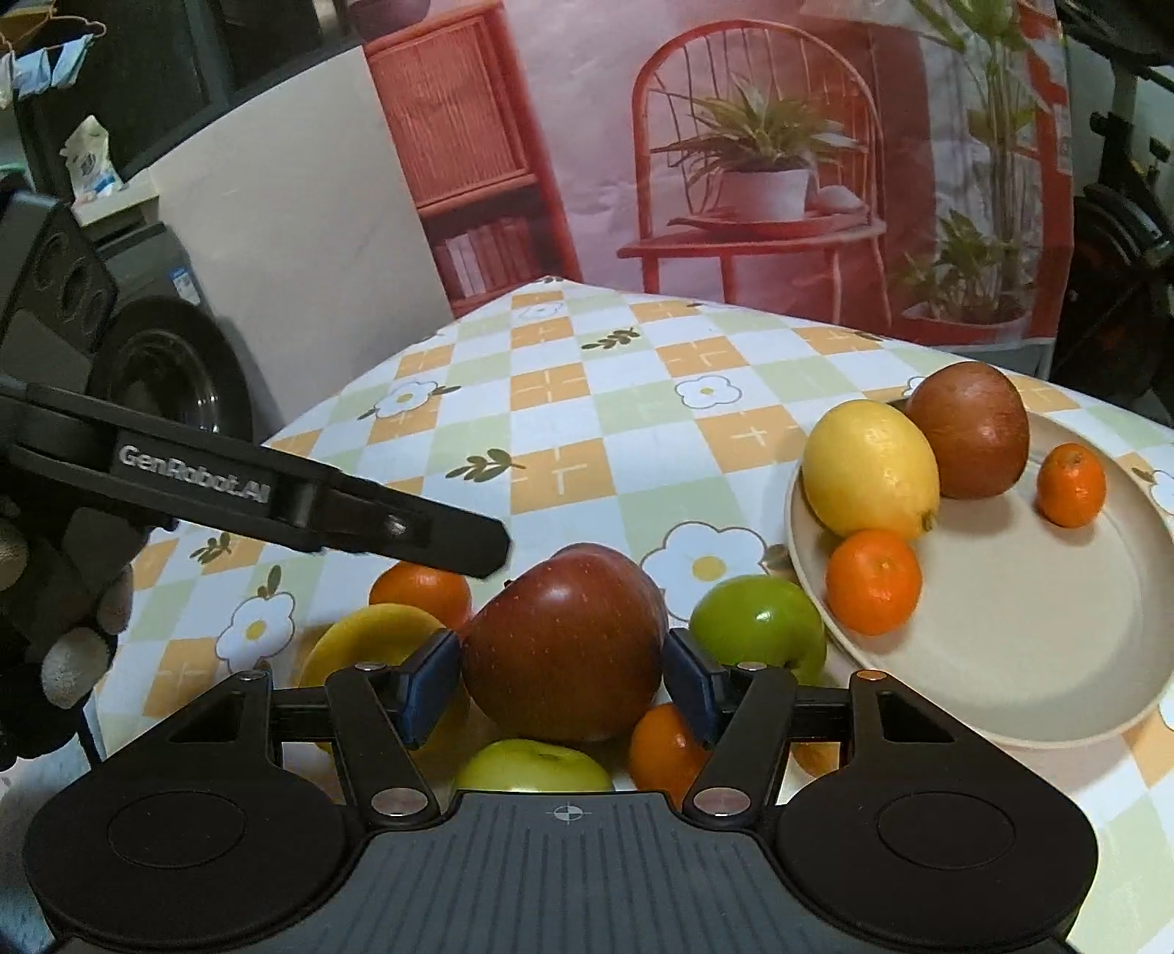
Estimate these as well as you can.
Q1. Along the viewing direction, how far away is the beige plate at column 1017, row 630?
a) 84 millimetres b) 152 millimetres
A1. b

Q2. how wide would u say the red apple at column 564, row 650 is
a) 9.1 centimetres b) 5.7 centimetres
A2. b

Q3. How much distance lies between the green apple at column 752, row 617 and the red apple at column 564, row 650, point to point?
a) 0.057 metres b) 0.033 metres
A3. a

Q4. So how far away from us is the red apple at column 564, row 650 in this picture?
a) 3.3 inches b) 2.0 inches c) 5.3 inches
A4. c

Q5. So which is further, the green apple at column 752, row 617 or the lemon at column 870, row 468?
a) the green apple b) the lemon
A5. b

